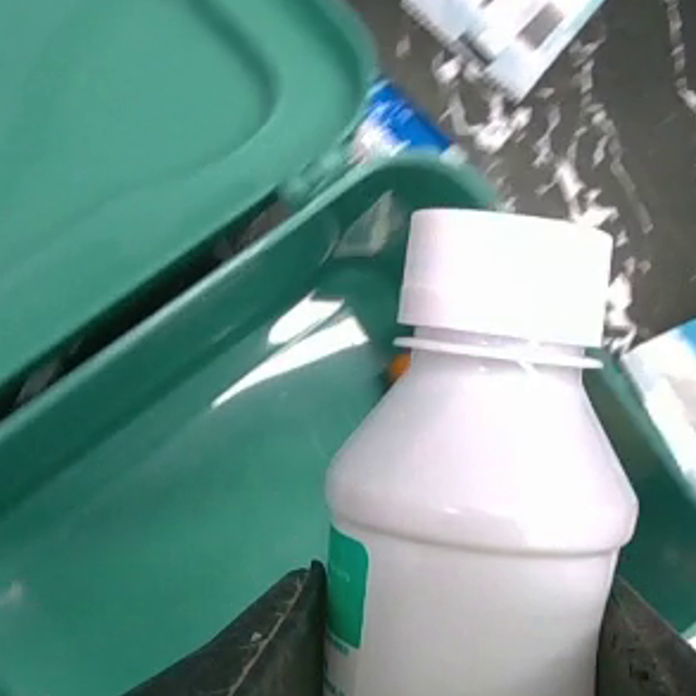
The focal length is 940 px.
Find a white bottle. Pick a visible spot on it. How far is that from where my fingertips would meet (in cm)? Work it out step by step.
Where the fingertips would meet: pixel (458, 593), depth ≈ 14.9 cm
White bottle: pixel (478, 492), depth ≈ 11.4 cm
Ahead = object depth - fingertip depth = 11.4 - 14.9 = -3.5 cm
Right of the fingertips ≈ 0.3 cm
Down from the fingertips ≈ -1.7 cm
Distance = sqrt(ahead^2 + right^2 + down^2) = sqrt((-3.5)^2 + 0.3^2 + (-1.7)^2) = 3.9 cm
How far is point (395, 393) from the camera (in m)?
0.126
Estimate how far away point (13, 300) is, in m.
0.241
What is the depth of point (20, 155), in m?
0.250
